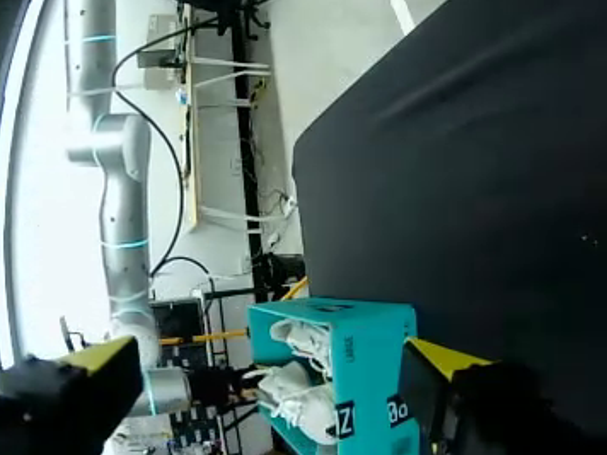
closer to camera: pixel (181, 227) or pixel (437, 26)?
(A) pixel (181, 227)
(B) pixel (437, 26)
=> (B) pixel (437, 26)
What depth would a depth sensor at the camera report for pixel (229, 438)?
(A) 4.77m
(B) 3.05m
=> (B) 3.05m
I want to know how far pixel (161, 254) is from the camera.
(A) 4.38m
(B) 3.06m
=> (B) 3.06m
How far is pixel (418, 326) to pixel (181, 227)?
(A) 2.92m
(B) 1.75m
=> (A) 2.92m
